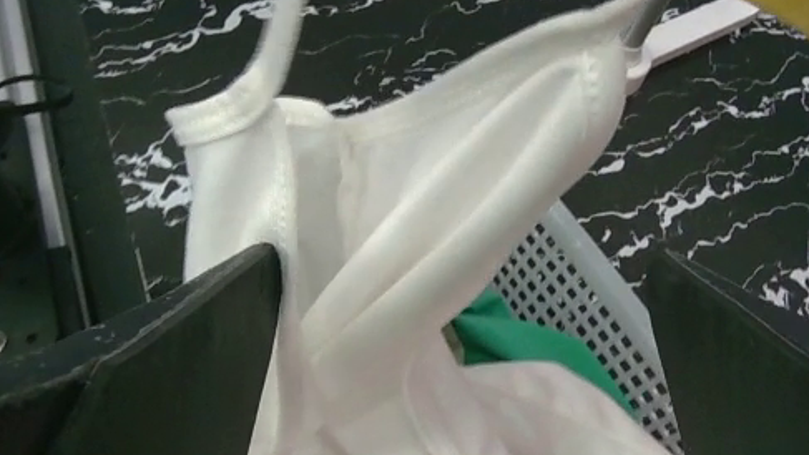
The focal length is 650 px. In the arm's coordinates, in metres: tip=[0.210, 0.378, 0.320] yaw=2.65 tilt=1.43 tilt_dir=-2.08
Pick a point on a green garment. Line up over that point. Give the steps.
Green garment: at (494, 336)
Going straight down, the gripper lands at: (457, 265)
Error right in the picture ~ 0.053 m
Error up in the picture ~ 0.062 m (measured parallel to the ground, though from here the point appears below the landing spot)
Picture right, in the arm's axes = (cos(yaw), sin(yaw)) = (cos(2.65), sin(2.65)) = (-0.882, 0.472)
Picture up, in the arm's axes = (-sin(yaw), cos(yaw)) = (-0.472, -0.882)
Move = error right * picture right + error up * picture up = 0.053 * (-0.882, 0.472) + 0.062 * (-0.472, -0.882) = (-0.076, -0.030) m
Target = tip + move = (0.210, 0.378) + (-0.076, -0.030) = (0.134, 0.348) m
Distance to move = sqrt((-0.076)**2 + (-0.030)**2) = 0.082 m
Lined up already (within 0.02 m)? 0.082 >= 0.02, so no
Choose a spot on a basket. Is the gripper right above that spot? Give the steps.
Basket: at (560, 283)
Going straight down, the gripper lands at: (457, 265)
Error right in the picture ~ 0.094 m
Error up in the picture ~ 0.097 m (measured parallel to the ground, though from here the point appears below the landing spot)
Picture right, in the arm's axes = (cos(yaw), sin(yaw)) = (cos(2.65), sin(2.65)) = (-0.882, 0.472)
Picture up, in the arm's axes = (-sin(yaw), cos(yaw)) = (-0.472, -0.882)
Move = error right * picture right + error up * picture up = 0.094 * (-0.882, 0.472) + 0.097 * (-0.472, -0.882) = (-0.129, -0.041) m
Target = tip + move = (0.210, 0.378) + (-0.129, -0.041) = (0.081, 0.337) m
Distance to move = sqrt((-0.129)**2 + (-0.041)**2) = 0.135 m
Lined up (within 0.02 m)? 0.135 >= 0.02, so no
